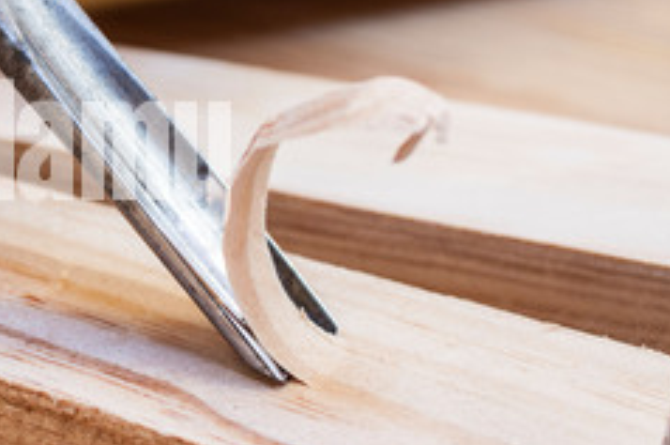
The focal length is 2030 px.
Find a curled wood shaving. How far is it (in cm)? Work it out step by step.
Position in the image: (251, 212)
Endpoints: (260, 339), (364, 83)
Size in the image = √((364 - 260)² + (339 - 83)²) = 276 px
True size ≈ 4.2 cm
Distance = focal length × true size / size in the image = 2030 × 4.2 / 276 = 30.9 cm
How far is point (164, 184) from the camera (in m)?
0.330
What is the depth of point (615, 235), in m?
0.352
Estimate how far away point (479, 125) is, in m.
0.401
